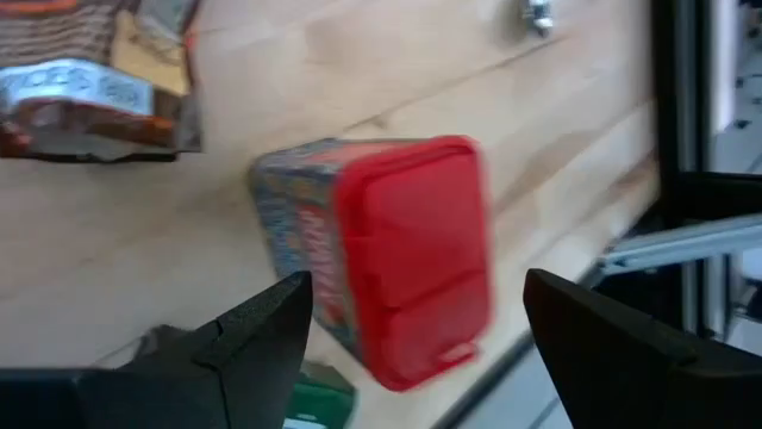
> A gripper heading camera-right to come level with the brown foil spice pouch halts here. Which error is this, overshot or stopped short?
overshot
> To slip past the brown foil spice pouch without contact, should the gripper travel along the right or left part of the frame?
right
